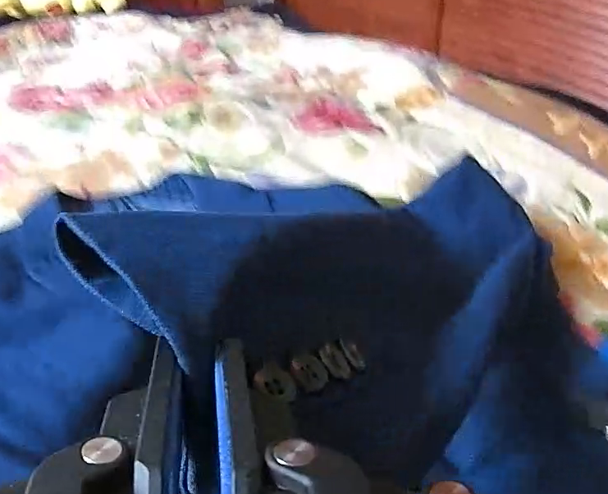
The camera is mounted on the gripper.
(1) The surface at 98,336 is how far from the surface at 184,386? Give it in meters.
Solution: 0.183
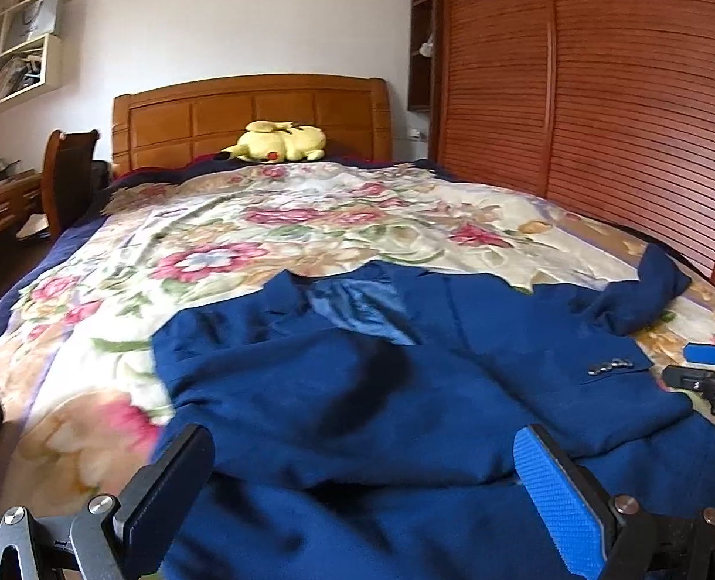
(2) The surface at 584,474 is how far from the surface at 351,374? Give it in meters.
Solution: 0.200
